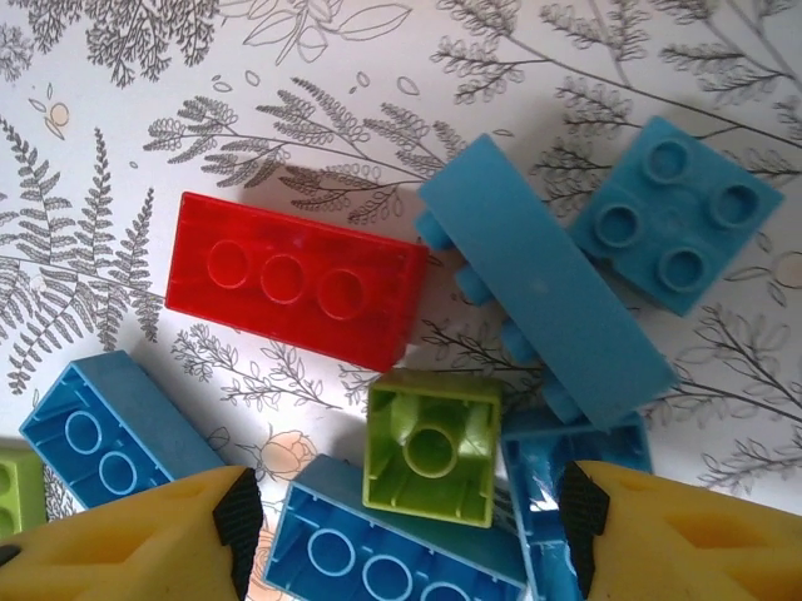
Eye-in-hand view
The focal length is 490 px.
(1) In standard pixel coordinates, does the square blue brick @ (539, 445) have a larger x-coordinate than the blue lego @ (107, 431)?
Solution: yes
(2) Suppose a caption reads 'the square blue brick @ (539, 445) appears on the right side of the blue lego @ (107, 431)'. Is the caption in error?
Solution: no
